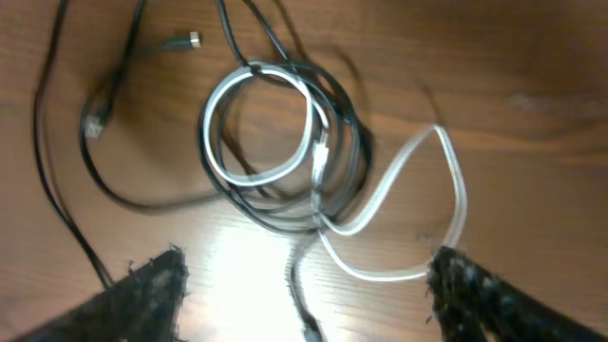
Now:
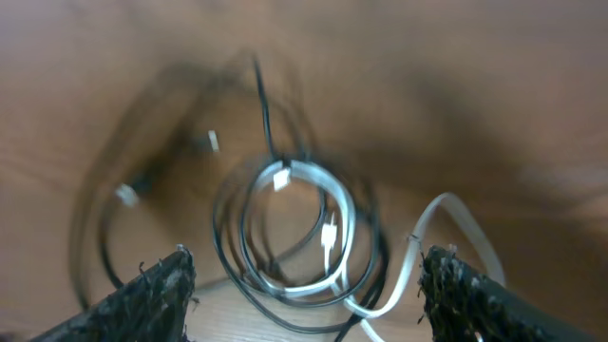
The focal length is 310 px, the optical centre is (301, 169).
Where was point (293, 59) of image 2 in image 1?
out of view
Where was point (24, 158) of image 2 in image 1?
out of view
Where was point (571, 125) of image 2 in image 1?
[589, 41]
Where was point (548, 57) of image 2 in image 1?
out of view
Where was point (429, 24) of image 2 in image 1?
out of view
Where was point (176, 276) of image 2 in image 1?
on the gripper
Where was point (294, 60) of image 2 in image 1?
out of view
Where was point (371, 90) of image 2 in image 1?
out of view
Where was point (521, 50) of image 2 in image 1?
out of view
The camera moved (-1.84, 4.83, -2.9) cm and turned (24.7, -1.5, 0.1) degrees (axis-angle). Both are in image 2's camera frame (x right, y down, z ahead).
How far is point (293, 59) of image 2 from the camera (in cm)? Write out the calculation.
In image 1: out of view, so can't triangulate
Estimated depth ≈ 34.7 cm
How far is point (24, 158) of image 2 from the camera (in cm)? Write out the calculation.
In image 1: out of view, so can't triangulate
Estimated depth ≈ 34.8 cm
